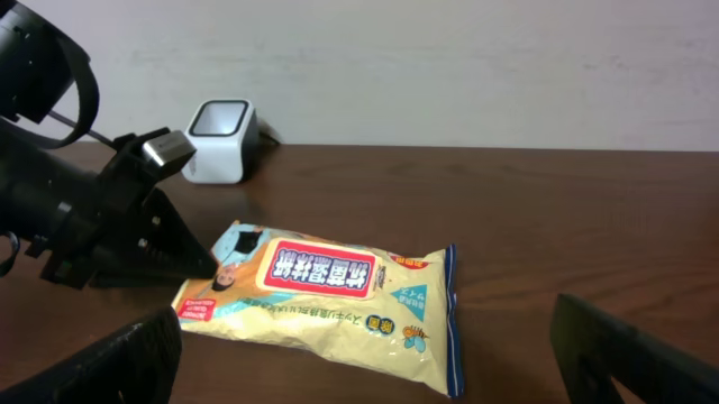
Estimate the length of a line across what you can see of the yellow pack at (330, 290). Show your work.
Real span: about 18.7 cm
Opposite edges: (218, 262), (454, 321)
Span in pixels = sqrt((454 - 218)^2 + (321 - 262)^2) = 243 px
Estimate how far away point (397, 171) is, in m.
0.520
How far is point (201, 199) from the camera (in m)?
0.472
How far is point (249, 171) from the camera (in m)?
0.532
